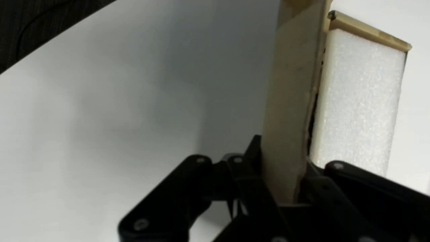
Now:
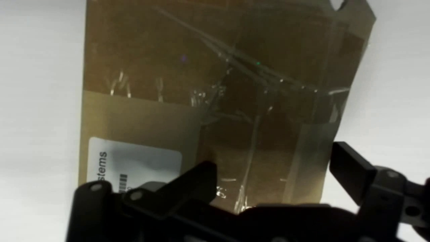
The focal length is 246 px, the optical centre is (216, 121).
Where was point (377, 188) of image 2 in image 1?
on the gripper
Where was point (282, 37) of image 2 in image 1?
out of view
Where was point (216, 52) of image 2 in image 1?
out of view
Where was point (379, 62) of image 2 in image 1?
out of view
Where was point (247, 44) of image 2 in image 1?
out of view
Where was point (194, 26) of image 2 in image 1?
out of view
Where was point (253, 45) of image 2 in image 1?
out of view
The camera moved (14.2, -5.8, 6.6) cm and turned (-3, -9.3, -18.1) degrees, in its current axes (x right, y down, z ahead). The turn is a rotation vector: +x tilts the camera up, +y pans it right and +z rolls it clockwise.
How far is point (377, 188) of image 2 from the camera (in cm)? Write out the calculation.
Same point in image 1: it moves with the camera, so can't triangulate
Depth by eye ≈ 9.9 cm
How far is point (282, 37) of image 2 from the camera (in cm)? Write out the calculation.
Same point in image 1: out of view, so can't triangulate
Depth by eye ≈ 13.0 cm
